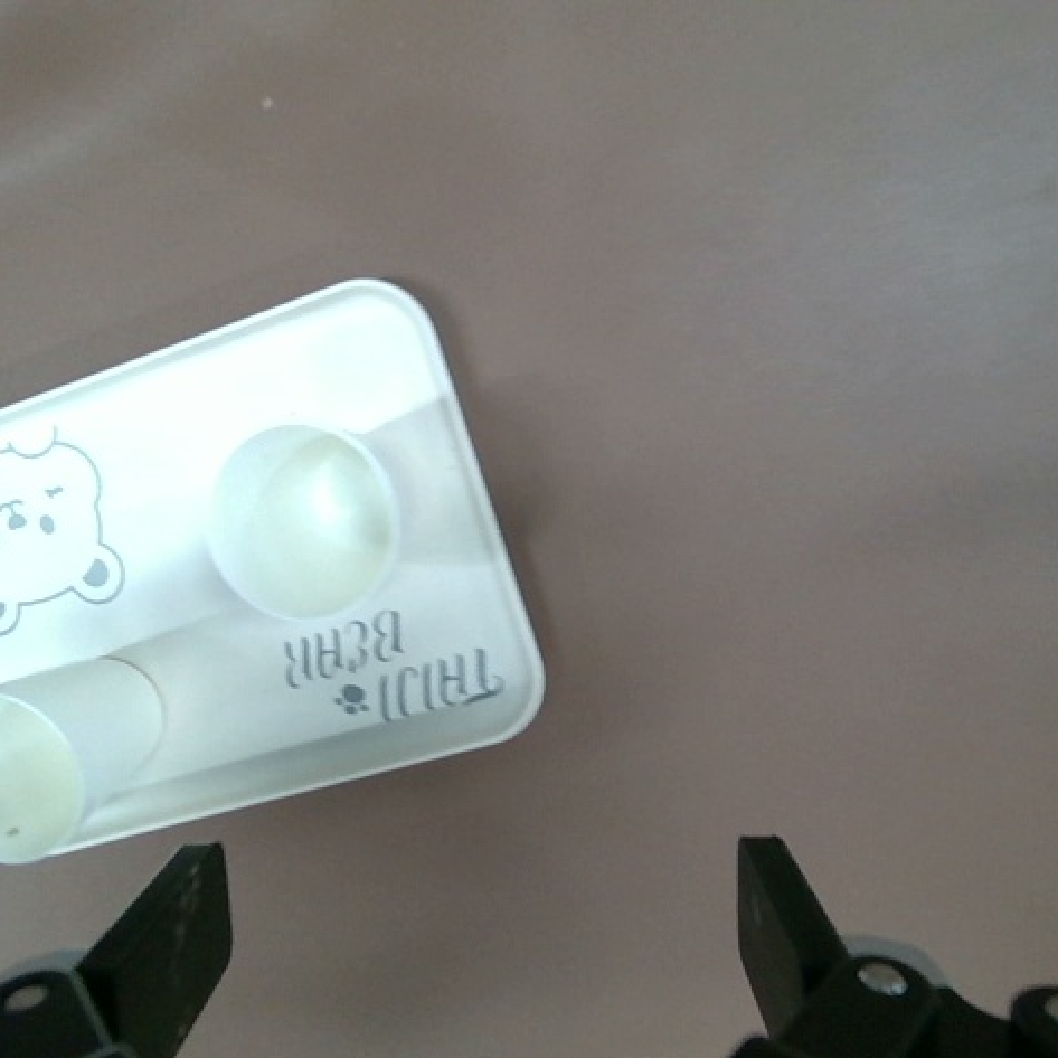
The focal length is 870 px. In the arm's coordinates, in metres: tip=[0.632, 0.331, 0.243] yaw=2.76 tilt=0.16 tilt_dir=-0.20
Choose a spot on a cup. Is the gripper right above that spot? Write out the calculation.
Cup: at (21, 759)
Where the gripper would land: (592, 594)
Gap right in the picture ~ -0.227 m
Gap up in the picture ~ -0.055 m
Picture right, in the arm's axes = (cos(yaw), sin(yaw)) = (cos(2.76), sin(2.76)) = (-0.928, 0.372)
Picture up, in the arm's axes = (-sin(yaw), cos(yaw)) = (-0.372, -0.928)
Move = gap right * picture right + gap up * picture up = -0.227 * (-0.928, 0.372) + (-0.055) * (-0.372, -0.928) = (0.231, -0.033) m
New position = tip + move = (0.632, 0.331) + (0.231, -0.033) = (0.863, 0.298) m
Length of the move = sqrt(0.231**2 + (-0.033)**2) = 0.233 m
Lined up (within 0.02 m)? 0.233 >= 0.02, so no
